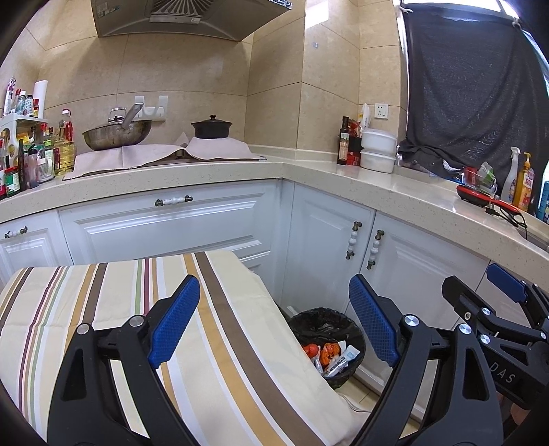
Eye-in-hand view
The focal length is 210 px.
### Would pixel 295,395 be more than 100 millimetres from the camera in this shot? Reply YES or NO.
YES

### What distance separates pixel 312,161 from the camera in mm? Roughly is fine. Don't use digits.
nine hundred one millimetres

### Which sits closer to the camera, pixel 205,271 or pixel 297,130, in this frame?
pixel 205,271

